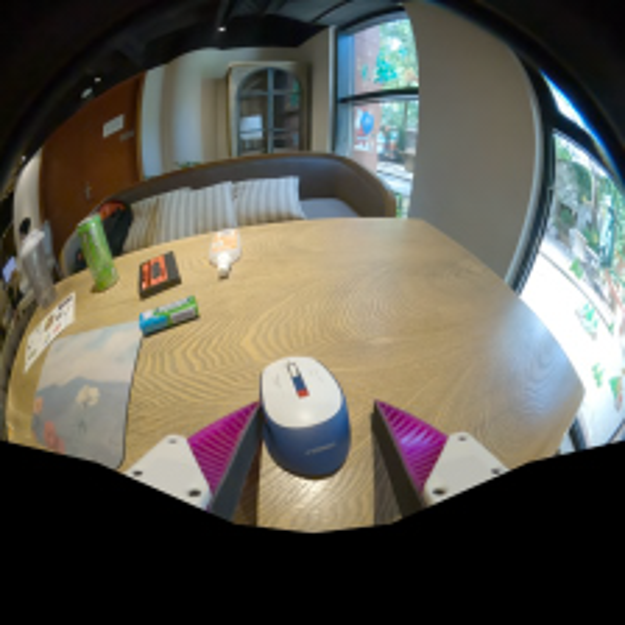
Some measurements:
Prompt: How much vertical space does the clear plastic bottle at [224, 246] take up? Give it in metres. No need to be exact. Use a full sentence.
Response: As it sits, the clear plastic bottle at [224, 246] is 0.03 m tall.

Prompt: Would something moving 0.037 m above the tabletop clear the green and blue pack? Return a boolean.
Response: true

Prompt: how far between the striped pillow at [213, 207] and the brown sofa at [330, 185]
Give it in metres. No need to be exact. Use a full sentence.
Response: A string stretched from the striped pillow at [213, 207] to the brown sofa at [330, 185] would measure 0.68 m.

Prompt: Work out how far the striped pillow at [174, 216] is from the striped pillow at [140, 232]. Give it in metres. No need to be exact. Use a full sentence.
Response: The distance separating the striped pillow at [174, 216] and the striped pillow at [140, 232] is roughly 0.25 m.

